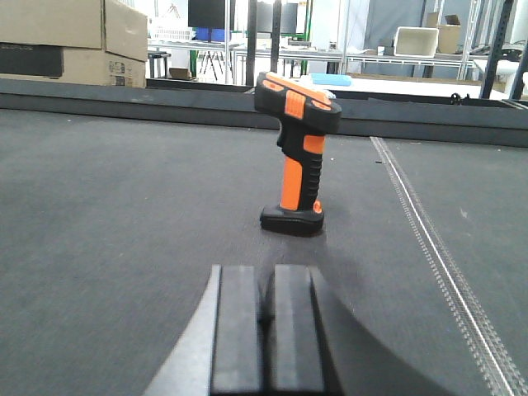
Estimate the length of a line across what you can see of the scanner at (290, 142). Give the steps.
Physical span: about 17.9 cm
Endpoints: (276, 231), (301, 82)
Span in pixels = sqrt((301 - 276)^2 + (231 - 82)^2) = 151 px
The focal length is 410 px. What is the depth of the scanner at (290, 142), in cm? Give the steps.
Depth = focal length * physical span / span in pixels = 410 * 17.9 / 151 = 48.6 cm
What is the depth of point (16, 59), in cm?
105.5
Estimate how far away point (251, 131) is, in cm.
98.5
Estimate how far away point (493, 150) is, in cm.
91.5
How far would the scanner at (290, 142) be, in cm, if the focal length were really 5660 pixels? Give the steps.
Depth = focal length * physical span / span in pixels = 5660 * 17.9 / 151 = 671.0 cm
